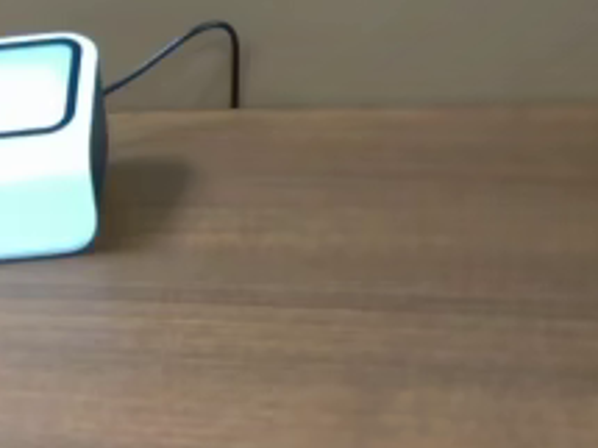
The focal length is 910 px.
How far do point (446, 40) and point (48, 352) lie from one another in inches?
13.04

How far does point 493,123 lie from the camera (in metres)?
0.583

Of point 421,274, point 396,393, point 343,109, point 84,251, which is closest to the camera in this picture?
point 396,393

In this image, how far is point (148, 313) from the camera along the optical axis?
17.12 inches

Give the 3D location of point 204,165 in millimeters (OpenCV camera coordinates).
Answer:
(-60, -38, 567)

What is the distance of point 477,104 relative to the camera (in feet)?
2.000

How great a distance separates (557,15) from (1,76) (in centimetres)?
34.6

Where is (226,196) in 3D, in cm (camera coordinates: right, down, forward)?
(-4.3, -1.7, 52.9)

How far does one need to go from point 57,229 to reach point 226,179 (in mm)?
115

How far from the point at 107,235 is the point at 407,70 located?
0.237m

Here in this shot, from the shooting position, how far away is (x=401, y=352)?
398mm

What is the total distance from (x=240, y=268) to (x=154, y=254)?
1.97 inches

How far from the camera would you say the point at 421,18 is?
1.929ft

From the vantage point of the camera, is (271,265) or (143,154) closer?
(271,265)

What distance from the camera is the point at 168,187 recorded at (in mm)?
544

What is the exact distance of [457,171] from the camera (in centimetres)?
53.5

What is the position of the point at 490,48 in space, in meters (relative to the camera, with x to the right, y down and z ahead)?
(0.126, -0.116, 0.593)

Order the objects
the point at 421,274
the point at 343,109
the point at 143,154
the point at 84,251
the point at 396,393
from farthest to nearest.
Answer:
the point at 343,109 → the point at 143,154 → the point at 84,251 → the point at 421,274 → the point at 396,393

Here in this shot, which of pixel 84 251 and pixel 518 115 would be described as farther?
pixel 518 115

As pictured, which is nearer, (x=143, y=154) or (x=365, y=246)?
(x=365, y=246)

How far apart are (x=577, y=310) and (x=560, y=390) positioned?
0.183 ft

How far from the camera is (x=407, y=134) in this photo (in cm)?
58.1

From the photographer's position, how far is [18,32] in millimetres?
628
